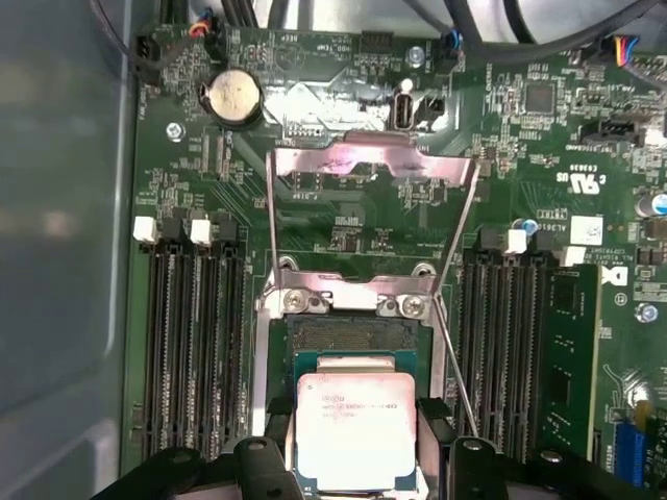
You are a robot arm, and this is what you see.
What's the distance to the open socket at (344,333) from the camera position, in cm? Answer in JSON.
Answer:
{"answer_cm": 15.6}
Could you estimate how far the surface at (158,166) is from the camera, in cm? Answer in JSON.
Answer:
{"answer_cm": 16.6}
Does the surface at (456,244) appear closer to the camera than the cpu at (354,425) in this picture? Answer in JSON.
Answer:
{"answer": false}
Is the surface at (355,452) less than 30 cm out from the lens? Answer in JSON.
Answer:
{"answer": true}
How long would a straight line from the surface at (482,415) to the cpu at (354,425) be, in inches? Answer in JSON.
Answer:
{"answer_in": 2.4}
